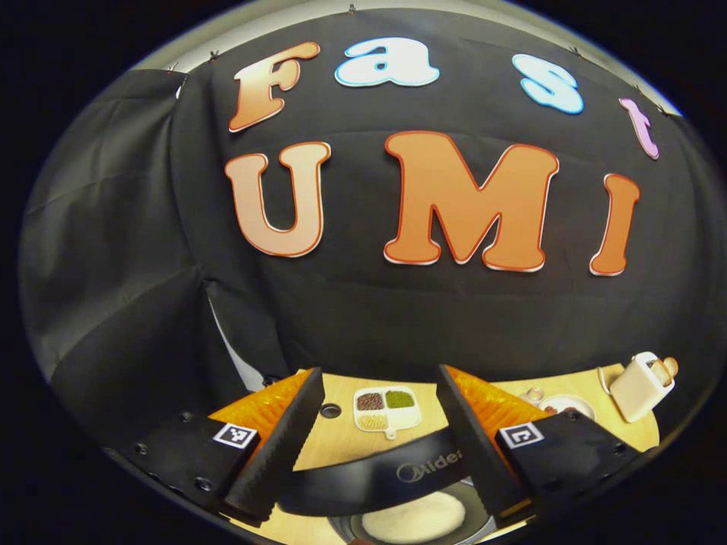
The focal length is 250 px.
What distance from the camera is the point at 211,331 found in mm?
726

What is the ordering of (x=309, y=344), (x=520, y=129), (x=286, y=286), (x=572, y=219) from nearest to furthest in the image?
(x=520, y=129) → (x=572, y=219) → (x=286, y=286) → (x=309, y=344)

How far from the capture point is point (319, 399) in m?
0.132

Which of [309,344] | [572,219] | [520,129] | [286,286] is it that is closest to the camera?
[520,129]

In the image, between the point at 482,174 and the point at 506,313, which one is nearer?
the point at 482,174

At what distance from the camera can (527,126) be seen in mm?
328

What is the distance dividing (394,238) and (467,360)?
17.01 inches

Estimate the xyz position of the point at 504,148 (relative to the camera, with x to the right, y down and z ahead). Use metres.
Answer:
(0.279, -0.286, 0.365)

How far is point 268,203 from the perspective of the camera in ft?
1.814

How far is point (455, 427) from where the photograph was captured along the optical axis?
0.092 meters

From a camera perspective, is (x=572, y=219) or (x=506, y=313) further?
(x=506, y=313)

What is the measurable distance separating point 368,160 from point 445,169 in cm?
15.5

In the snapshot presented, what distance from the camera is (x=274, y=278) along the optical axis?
67.6 cm

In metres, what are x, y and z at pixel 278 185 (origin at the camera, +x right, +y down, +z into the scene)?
(-0.205, -0.235, 0.520)

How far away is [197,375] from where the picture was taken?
620 mm

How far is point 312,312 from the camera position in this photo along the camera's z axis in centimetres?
67.9

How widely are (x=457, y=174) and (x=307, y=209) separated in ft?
1.094

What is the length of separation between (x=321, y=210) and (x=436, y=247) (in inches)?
10.47

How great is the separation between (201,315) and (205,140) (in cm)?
65.1

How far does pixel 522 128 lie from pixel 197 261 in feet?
3.271

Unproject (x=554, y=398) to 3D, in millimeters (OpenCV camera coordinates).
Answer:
(505, 383, 406)

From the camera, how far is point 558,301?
0.460m

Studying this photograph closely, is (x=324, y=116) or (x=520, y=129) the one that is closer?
(x=520, y=129)
